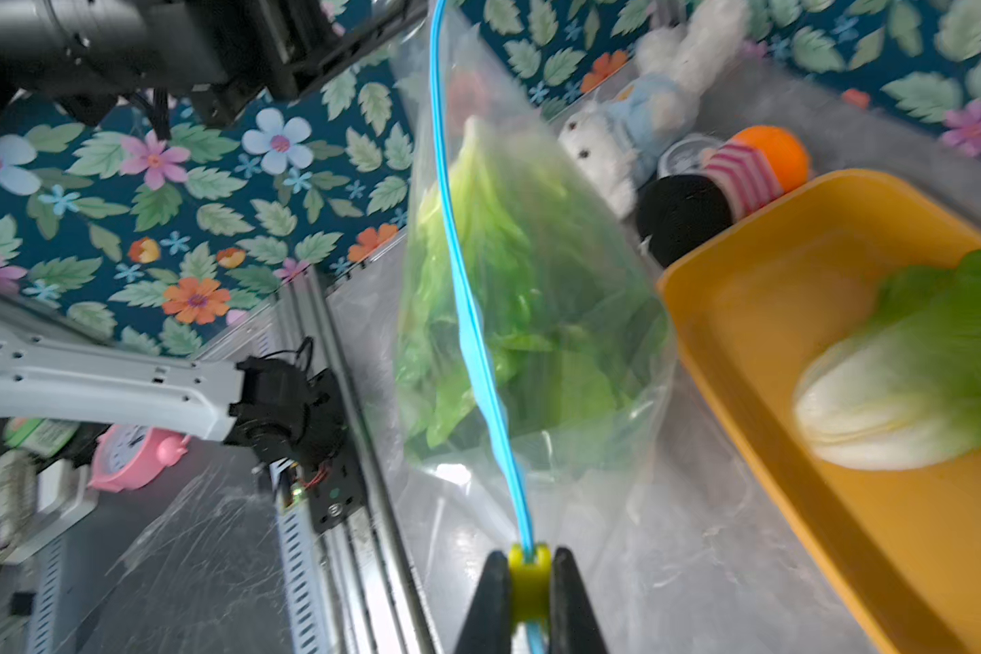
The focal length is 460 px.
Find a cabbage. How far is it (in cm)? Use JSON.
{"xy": [959, 373], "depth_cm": 30.7}
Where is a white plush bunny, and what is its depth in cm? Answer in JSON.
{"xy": [615, 138], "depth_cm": 54.1}
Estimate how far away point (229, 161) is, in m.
0.624
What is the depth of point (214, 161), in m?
0.616
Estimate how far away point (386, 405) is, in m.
0.588
